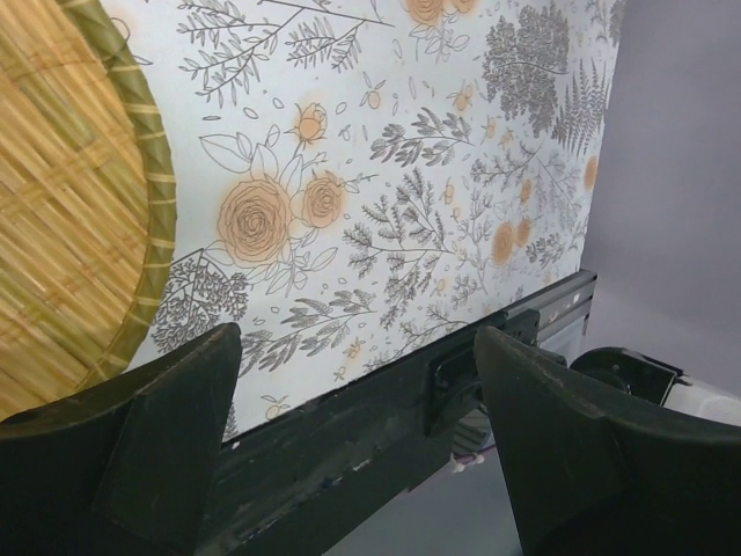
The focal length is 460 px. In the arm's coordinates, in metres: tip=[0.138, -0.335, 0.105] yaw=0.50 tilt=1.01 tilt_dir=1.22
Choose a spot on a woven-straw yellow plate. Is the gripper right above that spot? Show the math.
Woven-straw yellow plate: pixel (86, 167)
Spot straight below the gripper: (213, 287)
Offset right in the picture ≈ -0.050 m
Offset up in the picture ≈ 0.053 m
Picture right, in the arm's axes = (cos(yaw), sin(yaw)) = (cos(0.50), sin(0.50)) = (0.878, 0.479)
Picture up, in the arm's axes = (-sin(yaw), cos(yaw)) = (-0.479, 0.878)
Move = offset right × picture right + offset up × picture up = -0.050 × (0.878, 0.479) + 0.053 × (-0.479, 0.878) = (-0.069, 0.023) m
Target = tip + move = (0.138, -0.335) + (-0.069, 0.023) = (0.069, -0.312) m
Length of the move = √((-0.069)² + 0.023²) = 0.073 m
Lined up (within 0.02 m)? 0.073 ≥ 0.02, so no
